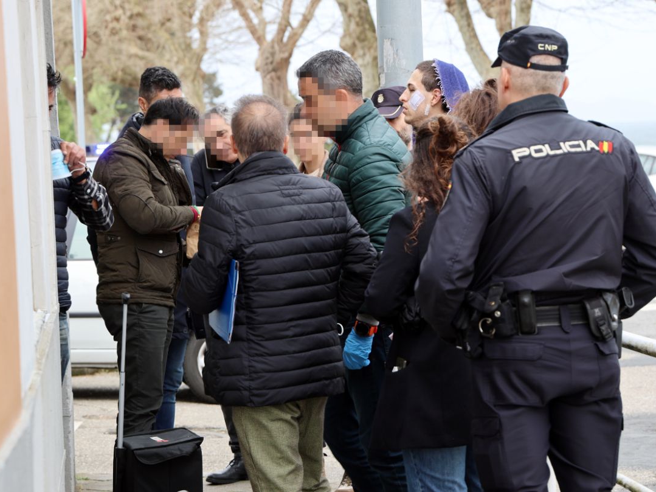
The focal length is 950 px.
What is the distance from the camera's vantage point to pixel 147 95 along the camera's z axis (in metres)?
5.49

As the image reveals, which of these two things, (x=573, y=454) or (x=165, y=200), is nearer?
(x=573, y=454)

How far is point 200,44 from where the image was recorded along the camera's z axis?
86.4ft

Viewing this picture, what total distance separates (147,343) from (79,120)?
7.74 metres

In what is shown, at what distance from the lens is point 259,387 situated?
349 centimetres

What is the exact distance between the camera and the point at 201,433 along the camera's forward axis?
6482 mm

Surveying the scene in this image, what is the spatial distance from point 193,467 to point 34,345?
1760 millimetres

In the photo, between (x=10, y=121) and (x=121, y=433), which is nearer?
(x=10, y=121)

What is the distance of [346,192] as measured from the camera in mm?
4027

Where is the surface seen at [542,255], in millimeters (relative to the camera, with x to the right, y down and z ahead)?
(631, 29, 2791)

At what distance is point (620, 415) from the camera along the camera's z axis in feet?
9.45

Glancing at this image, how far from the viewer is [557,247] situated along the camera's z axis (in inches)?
110

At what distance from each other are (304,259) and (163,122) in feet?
5.03

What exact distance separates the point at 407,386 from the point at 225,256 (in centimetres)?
80

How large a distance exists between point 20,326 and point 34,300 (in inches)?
37.3

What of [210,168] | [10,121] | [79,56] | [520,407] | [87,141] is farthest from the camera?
[87,141]

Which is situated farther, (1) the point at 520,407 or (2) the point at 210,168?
(2) the point at 210,168

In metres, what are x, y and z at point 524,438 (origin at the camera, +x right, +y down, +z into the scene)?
(0.57, 0.56, 2.77)

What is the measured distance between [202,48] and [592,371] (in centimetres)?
2479

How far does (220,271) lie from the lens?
11.4 feet

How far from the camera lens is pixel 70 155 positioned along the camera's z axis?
4113 mm

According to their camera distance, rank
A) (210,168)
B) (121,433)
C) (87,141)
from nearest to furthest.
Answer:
(121,433) → (210,168) → (87,141)

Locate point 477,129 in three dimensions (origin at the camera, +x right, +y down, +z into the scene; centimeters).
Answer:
(55, -43, 346)
